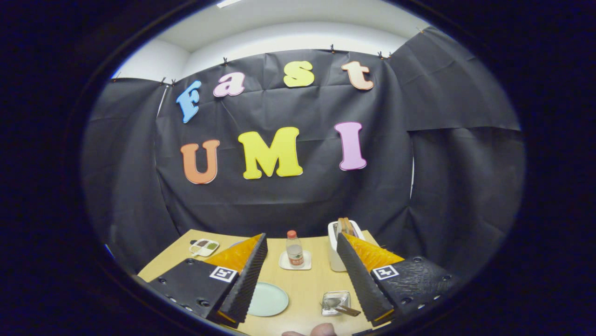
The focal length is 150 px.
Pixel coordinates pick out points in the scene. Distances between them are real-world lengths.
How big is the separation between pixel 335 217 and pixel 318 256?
1.119 ft

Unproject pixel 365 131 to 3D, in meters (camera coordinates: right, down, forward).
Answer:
(0.363, -0.259, 0.787)

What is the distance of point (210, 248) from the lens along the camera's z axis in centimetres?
56.8

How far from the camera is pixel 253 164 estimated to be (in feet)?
2.698

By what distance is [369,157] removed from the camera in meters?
0.806

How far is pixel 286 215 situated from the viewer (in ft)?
2.761

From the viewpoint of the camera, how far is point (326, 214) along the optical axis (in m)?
0.842

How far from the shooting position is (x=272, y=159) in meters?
0.821

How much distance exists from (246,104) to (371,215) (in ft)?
3.643

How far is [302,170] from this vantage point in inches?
32.51

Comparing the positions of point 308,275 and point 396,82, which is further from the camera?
point 396,82

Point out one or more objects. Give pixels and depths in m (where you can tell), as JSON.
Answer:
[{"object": "pale wooden table", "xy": [307, 284]}, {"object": "spoon bowl", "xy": [331, 302]}, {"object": "white square coaster", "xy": [305, 264], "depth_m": 0.493}, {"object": "brown-toned handle", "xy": [350, 311]}]

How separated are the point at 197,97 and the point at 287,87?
672 mm

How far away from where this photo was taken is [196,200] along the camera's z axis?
83.0cm

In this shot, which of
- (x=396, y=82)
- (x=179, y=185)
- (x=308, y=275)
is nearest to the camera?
(x=308, y=275)

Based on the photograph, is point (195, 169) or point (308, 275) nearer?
point (308, 275)

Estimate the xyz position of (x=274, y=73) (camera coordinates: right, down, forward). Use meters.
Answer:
(-0.188, -0.738, 0.774)

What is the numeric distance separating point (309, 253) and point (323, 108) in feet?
2.854
